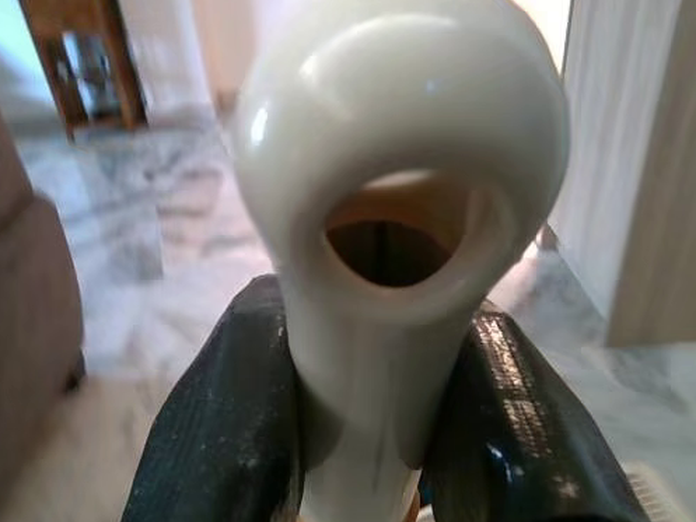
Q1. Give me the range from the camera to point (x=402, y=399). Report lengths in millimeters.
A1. The camera is 68 millimeters from point (x=402, y=399).

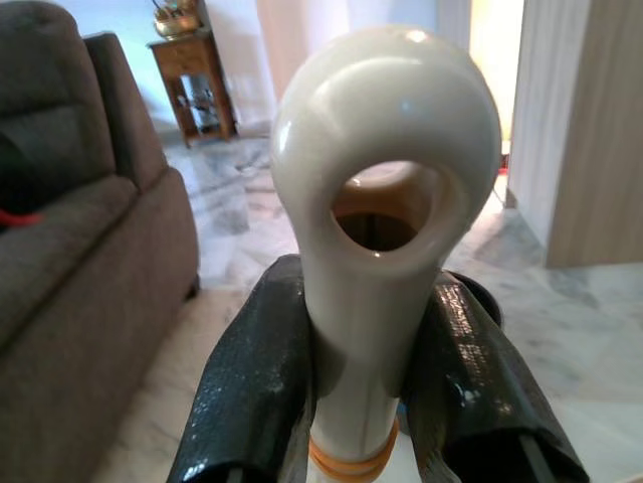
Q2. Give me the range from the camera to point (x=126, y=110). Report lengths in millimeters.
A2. The camera is 985 millimeters from point (x=126, y=110).

